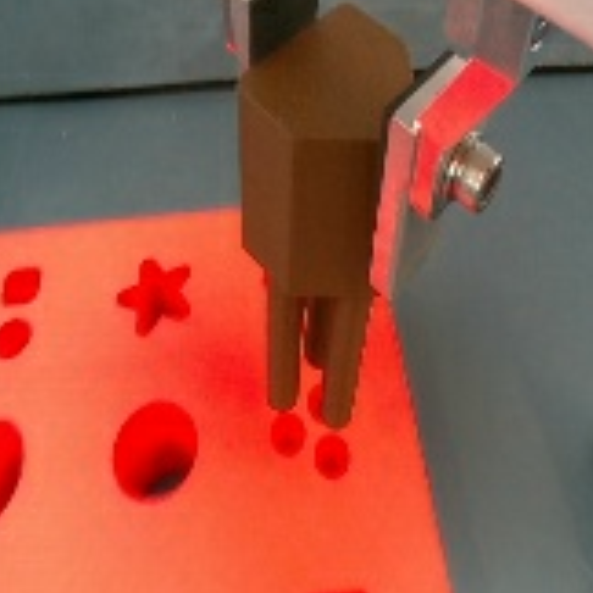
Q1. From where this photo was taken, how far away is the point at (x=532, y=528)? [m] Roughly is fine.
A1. Roughly 0.28m from the viewpoint.

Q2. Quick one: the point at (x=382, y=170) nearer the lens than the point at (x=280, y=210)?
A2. Yes.

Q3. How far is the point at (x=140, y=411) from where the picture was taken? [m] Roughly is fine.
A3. The depth is 0.25m.

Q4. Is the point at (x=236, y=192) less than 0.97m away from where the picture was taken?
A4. Yes.

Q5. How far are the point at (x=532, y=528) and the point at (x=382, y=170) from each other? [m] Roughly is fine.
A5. Somewhere around 0.22m.

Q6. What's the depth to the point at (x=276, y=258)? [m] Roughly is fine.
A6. About 0.15m from the camera.

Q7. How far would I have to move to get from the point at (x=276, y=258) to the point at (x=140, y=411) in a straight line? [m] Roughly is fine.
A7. Estimated: 0.13m.

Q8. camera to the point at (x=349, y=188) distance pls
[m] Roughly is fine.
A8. The point at (x=349, y=188) sits about 0.13m away.

